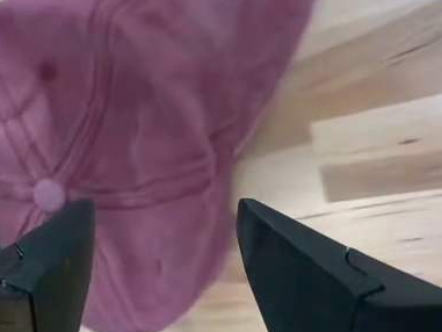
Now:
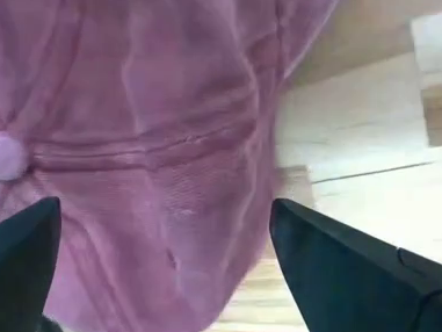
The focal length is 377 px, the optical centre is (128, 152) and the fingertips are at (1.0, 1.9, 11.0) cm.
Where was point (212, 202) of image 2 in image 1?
[185, 227]
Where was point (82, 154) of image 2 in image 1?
[101, 196]
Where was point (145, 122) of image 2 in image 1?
[144, 177]
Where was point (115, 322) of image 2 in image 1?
[118, 313]
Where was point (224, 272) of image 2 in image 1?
[193, 278]
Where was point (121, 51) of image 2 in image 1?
[130, 131]
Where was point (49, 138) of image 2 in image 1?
[79, 185]
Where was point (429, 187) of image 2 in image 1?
[329, 231]
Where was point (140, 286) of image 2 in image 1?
[137, 288]
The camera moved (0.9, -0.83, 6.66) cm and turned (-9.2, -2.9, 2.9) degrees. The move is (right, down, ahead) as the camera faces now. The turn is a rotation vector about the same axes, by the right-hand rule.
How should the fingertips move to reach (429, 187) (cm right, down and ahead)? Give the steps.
In image 1: (329, 231)
Lens distortion: small
With the camera's turn undone = (329, 231) rotated by (9.2, 2.9, -2.9) degrees = (352, 160)
Shift in x = 352 − 429 = -77 px
Pixels from centre = 352 − 128 = 224 px
Depth = (focal length × move right − pixels from centre × move ahead) / shift = (377 × 0.9 − 224 × 6.66) / (-77) = (339.3 − 1491.84) / (-77) = -1152.54 / (-77) = 15.0 cm
Right of the camera ≈ 12.2 cm
Down from the camera ≈ 1.4 cm
Offset = (right, down, depth) − fingertips = (12.2, 1.4, 15.0) − (1.0, 1.9, 11.0) = (11.2, -0.5, 4.0) cm
Between the fingers? no
